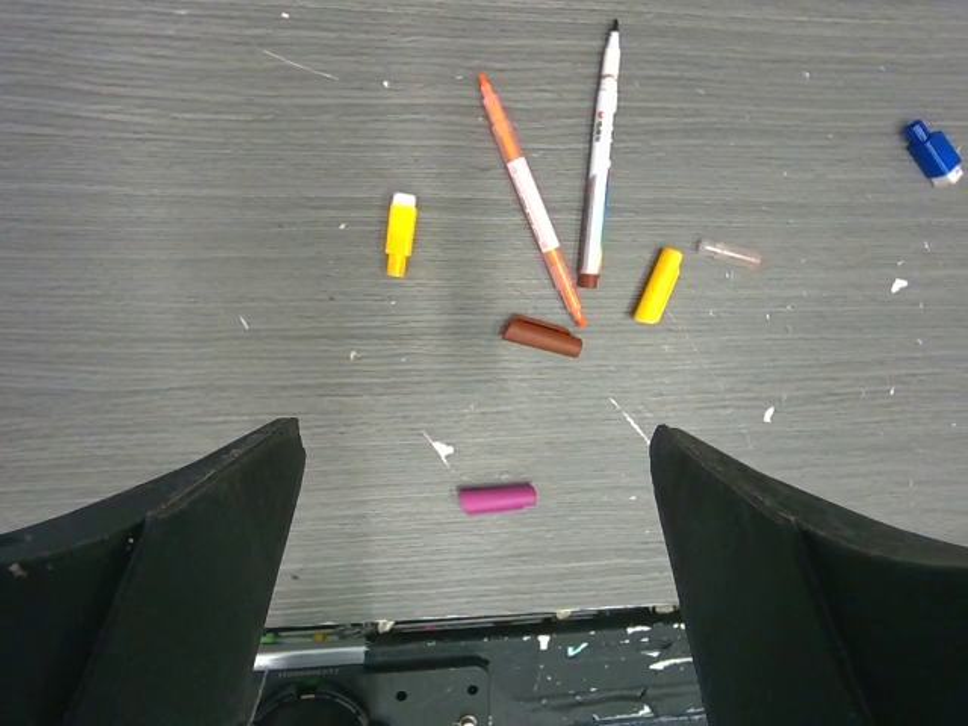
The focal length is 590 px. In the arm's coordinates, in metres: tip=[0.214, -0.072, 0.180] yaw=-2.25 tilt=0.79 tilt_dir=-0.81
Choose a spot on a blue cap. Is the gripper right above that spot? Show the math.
Blue cap: at (929, 147)
Going straight down, the gripper lands at: (435, 366)
Gap right in the image ≈ 0.266 m
Gap up in the image ≈ 0.122 m
Image right, in the arm's axes = (cos(yaw), sin(yaw)) = (cos(-2.25), sin(-2.25)) = (-0.628, -0.778)
Image up, in the arm's axes = (-sin(yaw), cos(yaw)) = (0.778, -0.628)
Move = gap right × image right + gap up × image up = 0.266 × (-0.628, -0.778) + 0.122 × (0.778, -0.628) = (-0.072, -0.284) m
Goal = tip + move = (0.214, -0.072) + (-0.072, -0.284) = (0.142, -0.356) m
Distance to move = √((-0.072)² + (-0.284)²) = 0.293 m
Lined up (within 0.02 m)? 0.293 ≥ 0.02, so no
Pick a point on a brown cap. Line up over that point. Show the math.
Brown cap: at (525, 331)
Going straight down, the gripper lands at: (435, 366)
Gap right in the image ≈ 0.045 m
Gap up in the image ≈ 0.019 m
Image right, in the arm's axes = (cos(yaw), sin(yaw)) = (cos(-2.25), sin(-2.25)) = (-0.628, -0.778)
Image up, in the arm's axes = (-sin(yaw), cos(yaw)) = (0.778, -0.628)
Move = gap right × image right + gap up × image up = 0.045 × (-0.628, -0.778) + 0.019 × (0.778, -0.628) = (-0.013, -0.047) m
Goal = tip + move = (0.214, -0.072) + (-0.013, -0.047) = (0.201, -0.119) m
Distance to move = √((-0.013)² + (-0.047)²) = 0.049 m
Lined up before moving (within 0.02 m)? 0.049 ≥ 0.02, so no
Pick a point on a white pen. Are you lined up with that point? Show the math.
White pen: at (599, 158)
Going straight down, the gripper lands at: (435, 366)
Gap right in the image ≈ 0.082 m
Gap up in the image ≈ 0.109 m
Image right, in the arm's axes = (cos(yaw), sin(yaw)) = (cos(-2.25), sin(-2.25)) = (-0.628, -0.778)
Image up, in the arm's axes = (-sin(yaw), cos(yaw)) = (0.778, -0.628)
Move = gap right × image right + gap up × image up = 0.082 × (-0.628, -0.778) + 0.109 × (0.778, -0.628) = (0.033, -0.132) m
Goal = tip + move = (0.214, -0.072) + (0.033, -0.132) = (0.247, -0.204) m
Distance to move = √(0.033² + (-0.132)²) = 0.136 m
Lined up (within 0.02 m)? 0.136 ≥ 0.02, so no
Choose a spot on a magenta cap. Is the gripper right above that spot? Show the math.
Magenta cap: at (478, 499)
Going straight down, the gripper lands at: (435, 366)
Gap right in the image ≈ 0.023 m
Gap up in the image ≈ -0.071 m
Image right, in the arm's axes = (cos(yaw), sin(yaw)) = (cos(-2.25), sin(-2.25)) = (-0.628, -0.778)
Image up, in the arm's axes = (-sin(yaw), cos(yaw)) = (0.778, -0.628)
Move = gap right × image right + gap up × image up = 0.023 × (-0.628, -0.778) + (-0.071) × (0.778, -0.628) = (-0.070, 0.027) m
Goal = tip + move = (0.214, -0.072) + (-0.070, 0.027) = (0.144, -0.045) m
Distance to move = √((-0.070)² + 0.027²) = 0.075 m
Lined up (within 0.02 m)? 0.075 ≥ 0.02, so no
